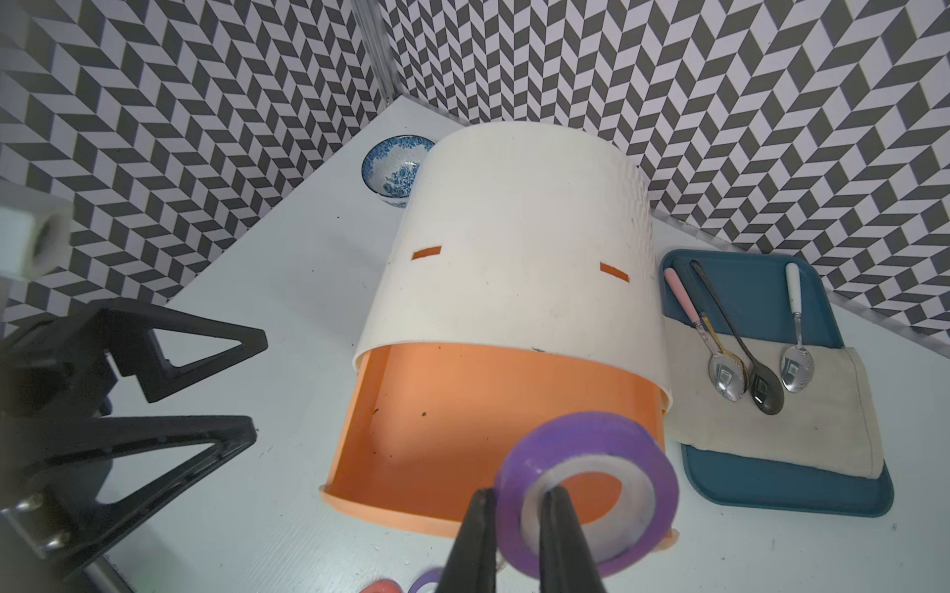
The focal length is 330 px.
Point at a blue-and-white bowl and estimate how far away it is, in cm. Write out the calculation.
Position in the image: (394, 159)
Opposite edges: (379, 194), (406, 135)
Span in the image = √((406 − 379)² + (194 − 135)²) = 65 px
Physical span ≈ 9.9 cm
Distance = focal length × physical span / span in the image = 330 × 9.9 / 65 = 50.3 cm
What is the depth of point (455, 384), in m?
0.235
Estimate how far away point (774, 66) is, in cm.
33.3
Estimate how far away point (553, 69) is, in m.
0.454
